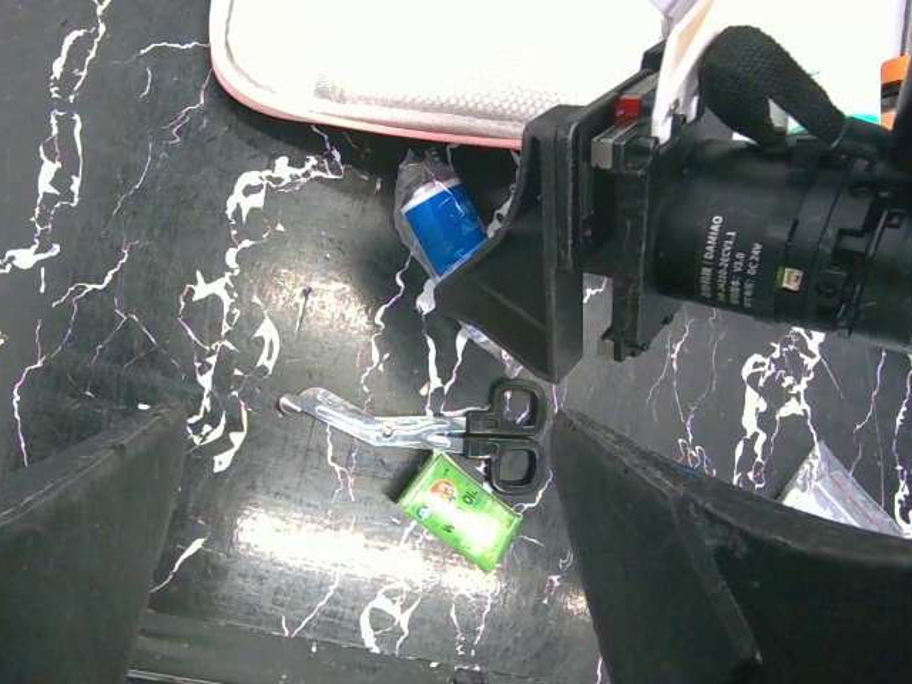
Q1. Can you estimate how wide the green packet near (446, 502) actually is?
A1. About 0.033 meters, judging by the image.

Q2. How far is the scissors near (485, 435) located from the green packet near (446, 502)?
A2. They're about 0.046 meters apart.

Q3. I'd like the distance from the camera to the scissors near (485, 435).
A3. About 0.330 meters.

Q4. Can u tell how long the green packet near (446, 502) is
A4. I'd say 0.060 meters.

